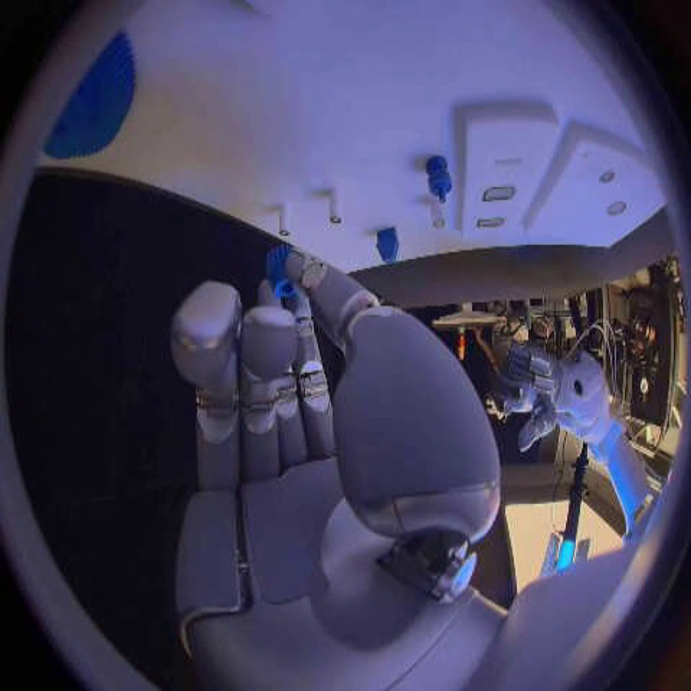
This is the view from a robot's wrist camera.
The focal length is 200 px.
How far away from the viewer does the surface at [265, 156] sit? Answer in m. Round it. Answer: 0.08 m
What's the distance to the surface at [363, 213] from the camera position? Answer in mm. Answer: 144 mm
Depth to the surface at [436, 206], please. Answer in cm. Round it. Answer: 12 cm
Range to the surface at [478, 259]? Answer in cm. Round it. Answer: 21 cm
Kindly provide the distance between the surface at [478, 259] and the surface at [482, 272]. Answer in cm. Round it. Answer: 6 cm
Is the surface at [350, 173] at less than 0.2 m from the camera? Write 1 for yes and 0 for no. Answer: 1
